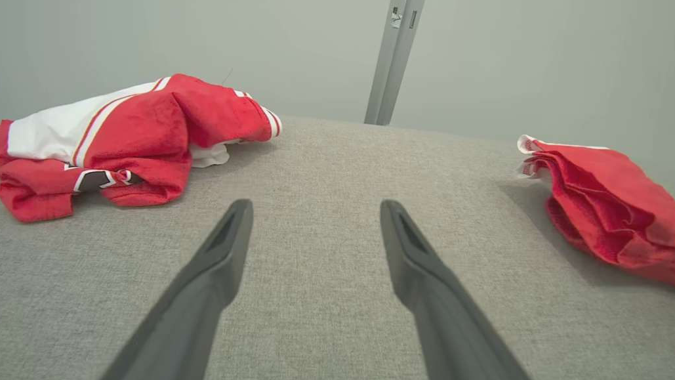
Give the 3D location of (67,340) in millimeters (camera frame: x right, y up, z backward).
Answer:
(-143, -80, -151)

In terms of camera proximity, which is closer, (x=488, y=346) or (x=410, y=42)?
(x=488, y=346)

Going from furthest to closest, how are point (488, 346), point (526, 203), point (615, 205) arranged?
point (526, 203), point (615, 205), point (488, 346)

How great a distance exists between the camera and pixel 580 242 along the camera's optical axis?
0.926 ft

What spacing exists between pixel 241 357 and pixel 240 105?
0.223 metres

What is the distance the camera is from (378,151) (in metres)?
0.375

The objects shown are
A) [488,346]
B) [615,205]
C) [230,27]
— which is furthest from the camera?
[230,27]

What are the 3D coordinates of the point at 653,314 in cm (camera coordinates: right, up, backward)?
(23.2, -9.2, -24.3)

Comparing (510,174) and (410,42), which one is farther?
(410,42)

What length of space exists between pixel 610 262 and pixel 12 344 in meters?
0.391

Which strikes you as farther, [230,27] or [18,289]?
[230,27]

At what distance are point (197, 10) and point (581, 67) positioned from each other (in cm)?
73.4

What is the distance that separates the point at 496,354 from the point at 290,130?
35.0 cm

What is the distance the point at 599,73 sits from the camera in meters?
0.654

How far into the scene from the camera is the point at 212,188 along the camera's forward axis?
0.872ft

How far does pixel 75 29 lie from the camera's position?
1.801ft

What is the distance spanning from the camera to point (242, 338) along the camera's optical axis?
0.566ft

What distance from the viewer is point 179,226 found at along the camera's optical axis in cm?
22.5

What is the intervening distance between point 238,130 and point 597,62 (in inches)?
28.17

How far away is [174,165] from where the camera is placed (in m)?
0.243

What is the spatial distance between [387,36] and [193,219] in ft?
1.673

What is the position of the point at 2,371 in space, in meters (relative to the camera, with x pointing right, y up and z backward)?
(-0.165, -0.090, -0.133)

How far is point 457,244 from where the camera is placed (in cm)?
26.6
